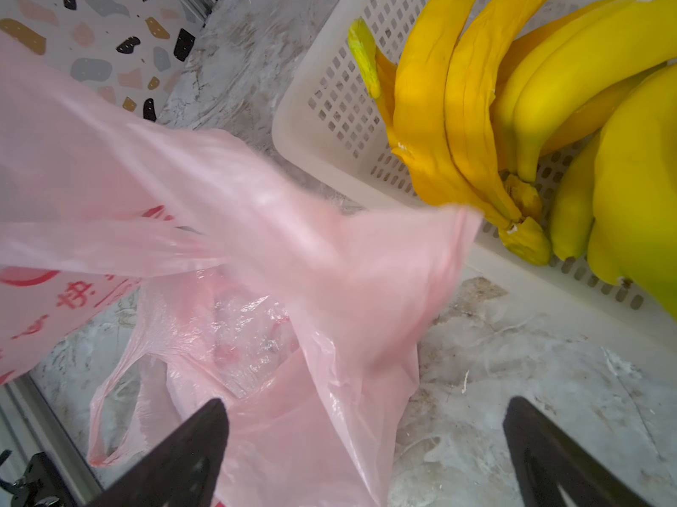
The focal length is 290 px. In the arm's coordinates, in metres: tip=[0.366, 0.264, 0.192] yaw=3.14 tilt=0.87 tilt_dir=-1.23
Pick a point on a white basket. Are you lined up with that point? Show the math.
White basket: pixel (327, 129)
Going straight down, the gripper lands at: (443, 381)
Gap right in the picture ≈ -0.079 m
Gap up in the picture ≈ 0.208 m
Picture right, in the arm's axes = (cos(yaw), sin(yaw)) = (cos(3.14), sin(3.14)) = (-1.000, 0.002)
Picture up, in the arm's axes = (-sin(yaw), cos(yaw)) = (-0.002, -1.000)
Move = gap right · picture right + gap up · picture up = -0.079 · (-1.000, 0.002) + 0.208 · (-0.002, -1.000) = (0.079, -0.208) m
New position = tip + move = (0.366, 0.264) + (0.079, -0.208) = (0.445, 0.056) m
Length of the move = √(0.079² + (-0.208)²) = 0.222 m
Lined up (within 0.02 m)? 0.222 ≥ 0.02, so no
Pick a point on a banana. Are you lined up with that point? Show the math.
Banana: pixel (658, 30)
Going straight down, the gripper lands at: (443, 381)
Gap right in the picture ≈ 0.147 m
Gap up in the picture ≈ 0.176 m
Picture right, in the arm's axes = (cos(yaw), sin(yaw)) = (cos(3.14), sin(3.14)) = (-1.000, 0.002)
Picture up, in the arm's axes = (-sin(yaw), cos(yaw)) = (-0.002, -1.000)
Move = gap right · picture right + gap up · picture up = 0.147 · (-1.000, 0.002) + 0.176 · (-0.002, -1.000) = (-0.147, -0.176) m
New position = tip + move = (0.366, 0.264) + (-0.147, -0.176) = (0.219, 0.088) m
Length of the move = √((-0.147)² + (-0.176)²) = 0.229 m
Lined up (within 0.02 m)? 0.229 ≥ 0.02, so no
